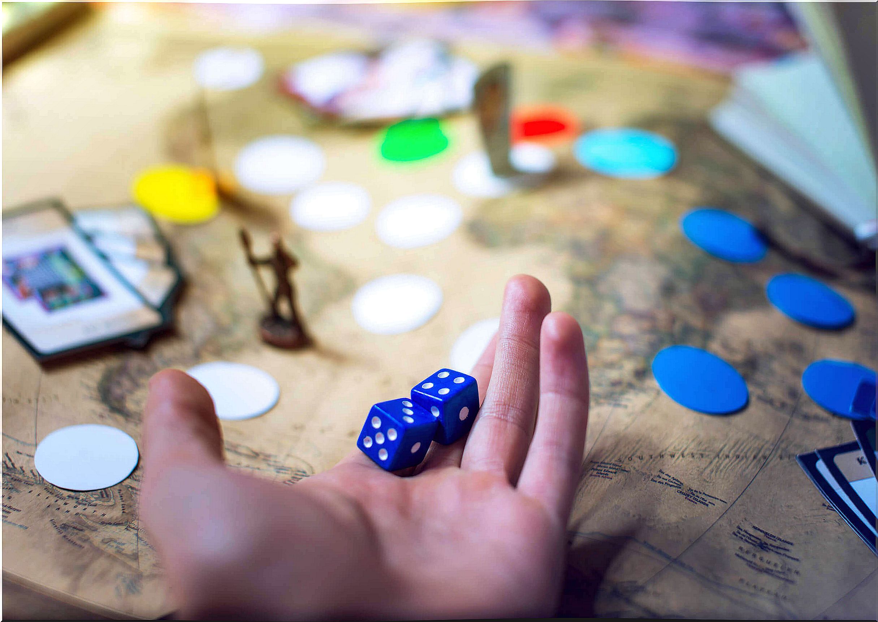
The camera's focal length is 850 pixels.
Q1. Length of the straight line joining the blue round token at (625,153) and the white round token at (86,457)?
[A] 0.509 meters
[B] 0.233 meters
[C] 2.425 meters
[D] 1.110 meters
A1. [B] 0.233 meters

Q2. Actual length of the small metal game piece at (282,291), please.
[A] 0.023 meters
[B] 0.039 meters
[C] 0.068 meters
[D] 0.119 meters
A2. [B] 0.039 meters

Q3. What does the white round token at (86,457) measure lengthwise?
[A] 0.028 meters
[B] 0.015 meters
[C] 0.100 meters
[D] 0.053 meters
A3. [A] 0.028 meters

